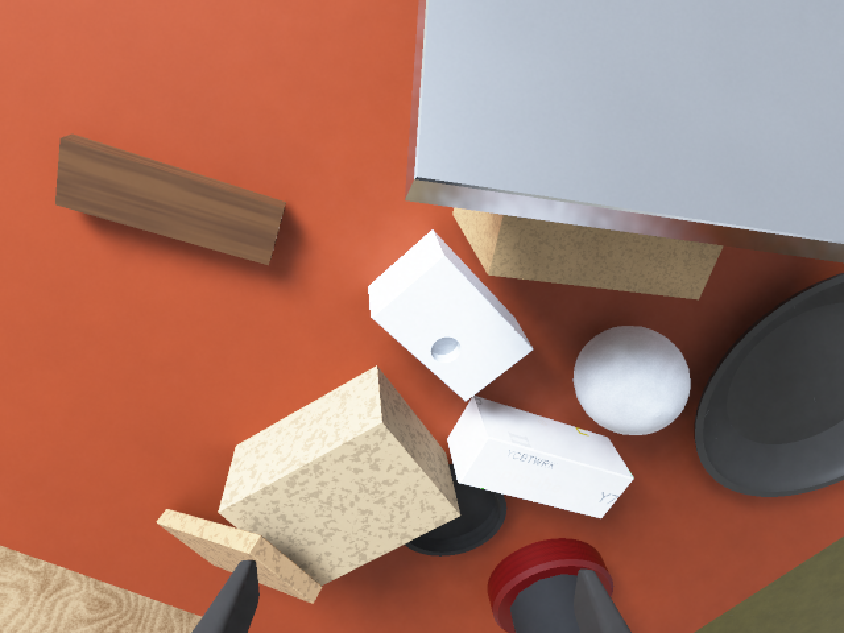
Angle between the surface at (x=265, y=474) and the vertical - 0°
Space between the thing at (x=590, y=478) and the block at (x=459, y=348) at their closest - 2.4 centimetres
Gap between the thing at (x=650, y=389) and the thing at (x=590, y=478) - 2.5 centimetres
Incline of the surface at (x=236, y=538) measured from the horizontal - 90°
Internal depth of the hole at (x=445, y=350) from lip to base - 0.7 centimetres
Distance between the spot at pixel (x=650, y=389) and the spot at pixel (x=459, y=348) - 9.2 centimetres
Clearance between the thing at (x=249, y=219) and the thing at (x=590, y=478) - 13.6 centimetres
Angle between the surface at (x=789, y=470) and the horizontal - 31°
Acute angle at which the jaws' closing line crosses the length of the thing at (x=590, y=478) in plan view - 24°
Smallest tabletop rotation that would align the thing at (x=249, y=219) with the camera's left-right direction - 21°
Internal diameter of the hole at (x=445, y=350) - 1.4 centimetres
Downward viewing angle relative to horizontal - 61°
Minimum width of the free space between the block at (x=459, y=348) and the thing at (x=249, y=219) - 4.8 centimetres
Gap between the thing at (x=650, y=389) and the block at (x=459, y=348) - 3.3 centimetres
